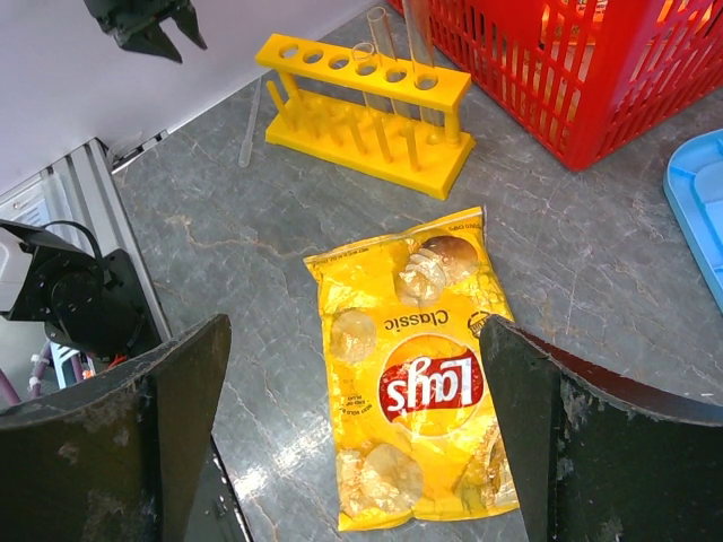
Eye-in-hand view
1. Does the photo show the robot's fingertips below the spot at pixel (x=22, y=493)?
No.
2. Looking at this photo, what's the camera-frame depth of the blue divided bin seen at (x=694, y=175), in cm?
38.8 cm.
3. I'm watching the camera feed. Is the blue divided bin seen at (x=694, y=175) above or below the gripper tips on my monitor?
Above.
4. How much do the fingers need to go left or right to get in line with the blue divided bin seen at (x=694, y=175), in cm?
30.1 cm to the right.
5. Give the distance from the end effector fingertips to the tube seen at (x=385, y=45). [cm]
31.3 cm.
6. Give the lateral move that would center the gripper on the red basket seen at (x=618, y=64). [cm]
17.4 cm to the right.
